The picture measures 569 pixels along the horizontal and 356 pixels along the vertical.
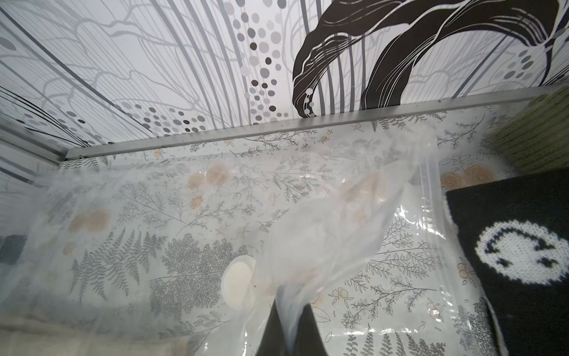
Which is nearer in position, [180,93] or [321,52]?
[321,52]

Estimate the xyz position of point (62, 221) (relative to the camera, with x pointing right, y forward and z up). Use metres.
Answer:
(-0.396, 0.351, -0.069)

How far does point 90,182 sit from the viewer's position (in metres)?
0.375

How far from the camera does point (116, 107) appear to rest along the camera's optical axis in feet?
1.145

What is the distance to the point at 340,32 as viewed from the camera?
0.877 ft

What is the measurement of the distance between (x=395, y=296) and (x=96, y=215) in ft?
1.585

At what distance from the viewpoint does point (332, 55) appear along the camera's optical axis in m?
0.294

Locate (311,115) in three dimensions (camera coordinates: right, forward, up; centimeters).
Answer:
(4.5, 38.9, 11.5)

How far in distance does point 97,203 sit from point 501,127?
0.687 m

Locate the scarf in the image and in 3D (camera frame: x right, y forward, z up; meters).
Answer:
[517, 255], at (0.256, 0.223, -0.080)

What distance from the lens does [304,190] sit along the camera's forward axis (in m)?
0.316

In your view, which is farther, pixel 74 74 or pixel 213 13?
pixel 74 74

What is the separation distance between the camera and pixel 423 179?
0.299m

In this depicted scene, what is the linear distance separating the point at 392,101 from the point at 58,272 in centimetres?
62.3

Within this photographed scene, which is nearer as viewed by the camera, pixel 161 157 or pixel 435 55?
pixel 435 55

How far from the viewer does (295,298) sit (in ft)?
0.281

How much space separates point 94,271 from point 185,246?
14.9 centimetres

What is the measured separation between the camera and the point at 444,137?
1.051 ft
